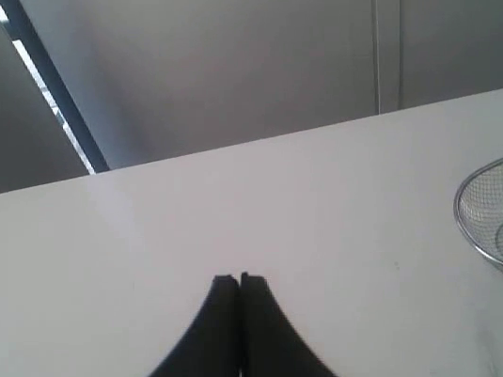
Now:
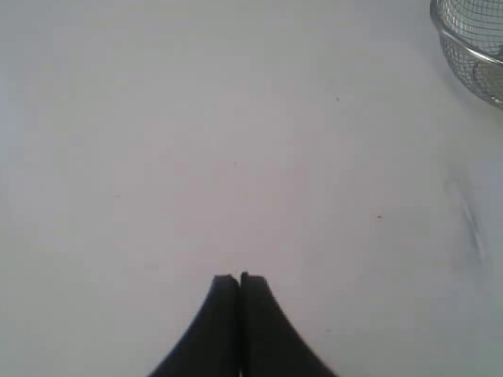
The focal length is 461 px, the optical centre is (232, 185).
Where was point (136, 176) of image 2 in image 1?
hidden
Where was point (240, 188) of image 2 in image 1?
[343, 361]
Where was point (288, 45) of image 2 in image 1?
[361, 220]
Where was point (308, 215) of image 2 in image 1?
out of view
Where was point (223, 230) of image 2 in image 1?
out of view
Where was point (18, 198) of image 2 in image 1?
hidden
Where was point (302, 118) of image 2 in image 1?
[378, 295]
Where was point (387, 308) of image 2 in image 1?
out of view
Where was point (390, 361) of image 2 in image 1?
out of view
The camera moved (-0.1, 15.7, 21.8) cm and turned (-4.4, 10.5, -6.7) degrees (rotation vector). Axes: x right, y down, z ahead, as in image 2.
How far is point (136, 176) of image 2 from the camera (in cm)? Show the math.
Match in image 1: hidden, so can't triangulate
Estimated depth ~ 32.5 cm
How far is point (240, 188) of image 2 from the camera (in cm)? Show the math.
Match in image 1: (343, 361)
Lens distortion: small
Corrected for the turn = (343, 361) rotated by (4.4, -10.5, 6.7) degrees = (237, 324)
Shift in y = 324 - 188 = 136 px
Pixels from centre = 324 - 185 = 139 px
Depth = (focal length * move down - pixels from centre * move ahead) / shift = (461 * 15.7 - 139 * 21.8) / 136 = (7237.7 - 3030.2) / 136 = 4207.5 / 136 = 30.9 cm
